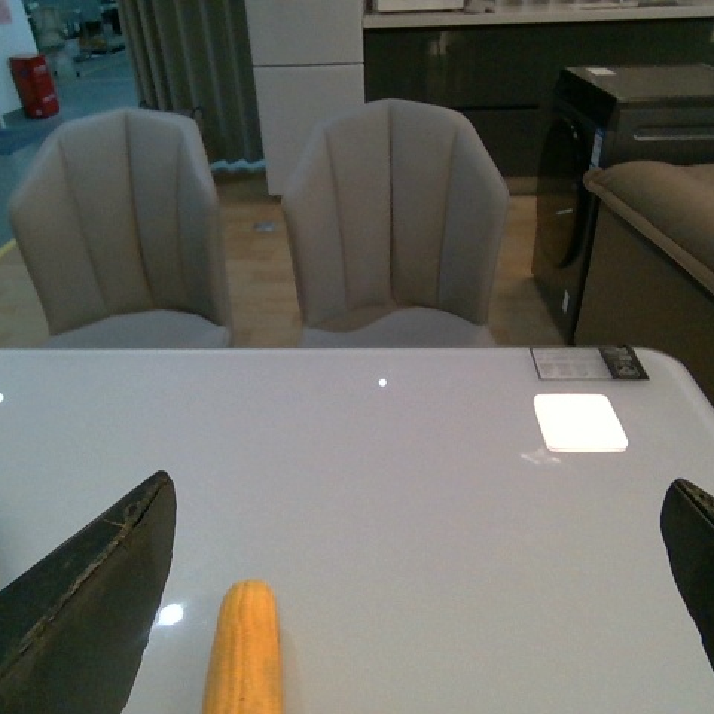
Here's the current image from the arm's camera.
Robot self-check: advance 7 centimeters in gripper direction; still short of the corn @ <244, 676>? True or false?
true

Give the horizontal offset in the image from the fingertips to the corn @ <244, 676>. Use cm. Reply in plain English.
The lateral move that lines the hand up with the corn @ <244, 676> is 8.7 centimeters to the left.

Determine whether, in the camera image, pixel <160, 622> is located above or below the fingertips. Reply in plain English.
In the camera image, pixel <160, 622> is below the fingertips.

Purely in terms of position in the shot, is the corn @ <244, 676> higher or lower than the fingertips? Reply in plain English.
In the shot, the corn @ <244, 676> appears lower than the fingertips.

